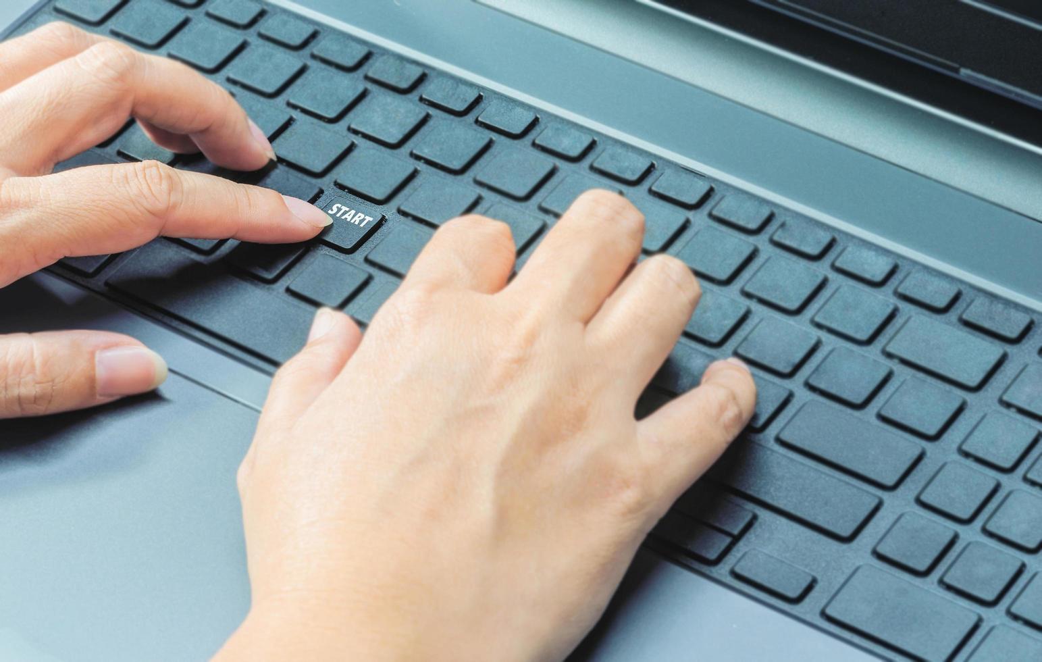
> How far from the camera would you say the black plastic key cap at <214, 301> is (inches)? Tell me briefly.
I'd say 16.1 in.
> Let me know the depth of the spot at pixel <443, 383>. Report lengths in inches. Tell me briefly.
The spot at pixel <443, 383> sits about 14.5 in away.
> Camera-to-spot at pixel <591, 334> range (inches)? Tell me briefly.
About 15.0 in from the camera.
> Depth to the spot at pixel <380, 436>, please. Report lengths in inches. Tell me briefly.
It's 14.2 in away.
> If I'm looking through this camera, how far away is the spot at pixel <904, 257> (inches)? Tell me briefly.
16.0 in.
